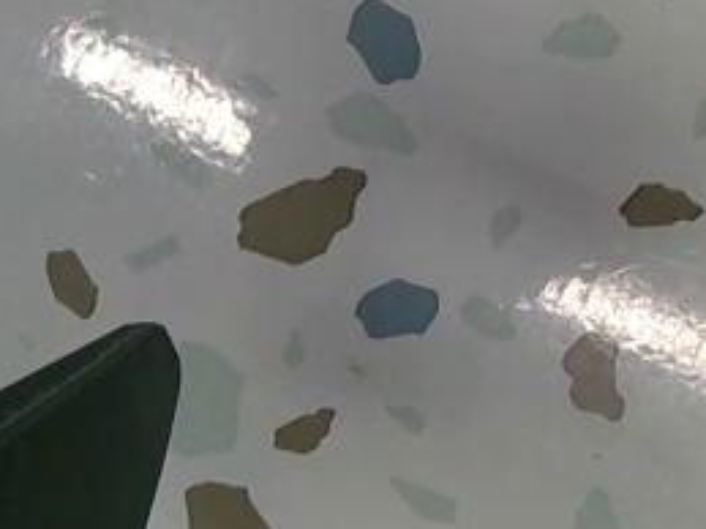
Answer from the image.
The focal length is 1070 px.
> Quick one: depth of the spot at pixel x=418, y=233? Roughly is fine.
8 inches
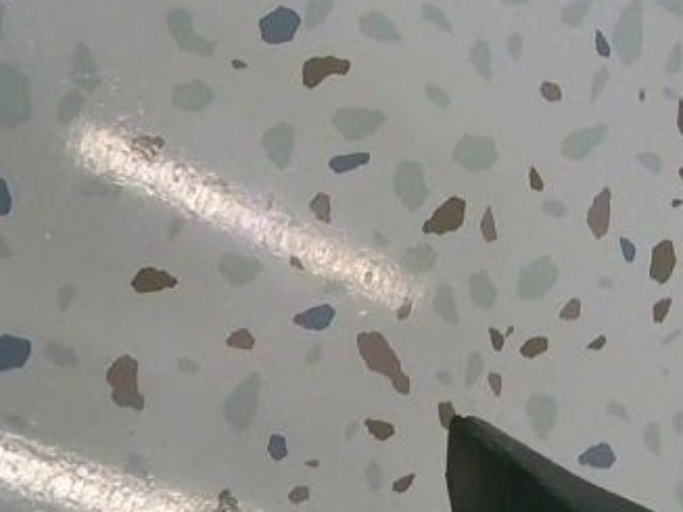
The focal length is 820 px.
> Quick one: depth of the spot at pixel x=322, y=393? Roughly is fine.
12 inches
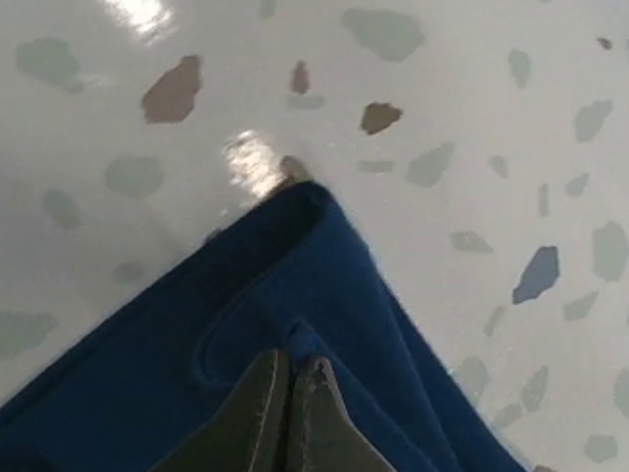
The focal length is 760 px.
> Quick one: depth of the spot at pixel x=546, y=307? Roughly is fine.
9 inches
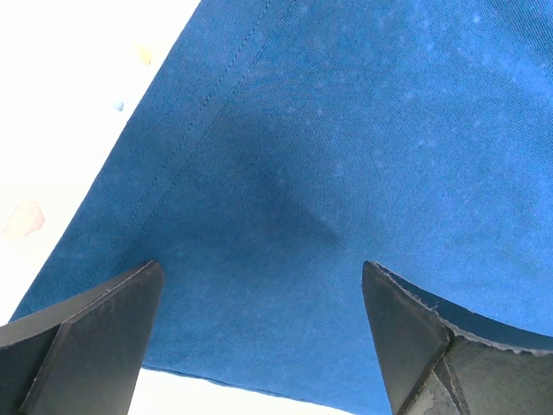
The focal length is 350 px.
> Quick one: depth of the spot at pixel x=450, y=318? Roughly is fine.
3 inches
